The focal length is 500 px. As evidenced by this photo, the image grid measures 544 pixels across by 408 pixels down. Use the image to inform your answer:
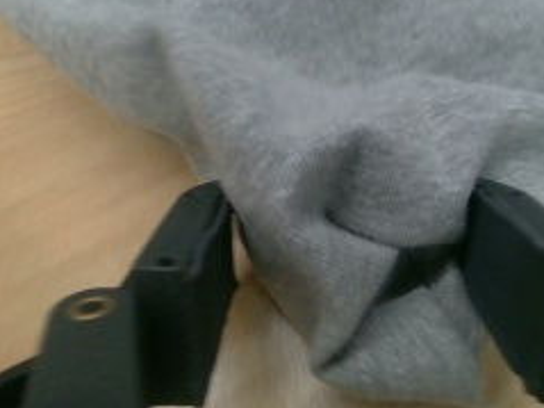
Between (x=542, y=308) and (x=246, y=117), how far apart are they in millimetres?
55

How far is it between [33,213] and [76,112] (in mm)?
31

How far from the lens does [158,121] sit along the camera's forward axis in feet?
0.341

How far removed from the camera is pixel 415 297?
86mm

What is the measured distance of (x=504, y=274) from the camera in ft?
0.248

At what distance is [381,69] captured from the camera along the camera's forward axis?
100mm

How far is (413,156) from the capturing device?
3.29 inches

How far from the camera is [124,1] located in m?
0.111

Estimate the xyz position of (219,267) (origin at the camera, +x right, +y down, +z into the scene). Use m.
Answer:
(-0.009, 0.011, 0.083)

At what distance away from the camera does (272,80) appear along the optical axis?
0.097m

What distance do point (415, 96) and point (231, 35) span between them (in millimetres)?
41

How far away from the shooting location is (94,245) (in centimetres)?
12.4

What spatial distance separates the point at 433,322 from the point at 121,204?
82 mm

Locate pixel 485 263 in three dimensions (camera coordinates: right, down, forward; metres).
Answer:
(0.036, 0.010, 0.081)

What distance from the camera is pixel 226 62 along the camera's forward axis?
0.094 m

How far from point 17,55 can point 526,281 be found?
156 millimetres

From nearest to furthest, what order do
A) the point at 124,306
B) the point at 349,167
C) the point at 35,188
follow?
the point at 124,306
the point at 349,167
the point at 35,188

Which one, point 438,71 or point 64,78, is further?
point 64,78

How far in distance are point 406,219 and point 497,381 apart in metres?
0.037

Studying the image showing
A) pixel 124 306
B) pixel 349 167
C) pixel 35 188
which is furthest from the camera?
pixel 35 188

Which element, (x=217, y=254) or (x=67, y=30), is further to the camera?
(x=67, y=30)

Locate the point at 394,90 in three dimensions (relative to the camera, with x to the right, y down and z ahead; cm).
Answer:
(2.4, -2.2, 9.4)
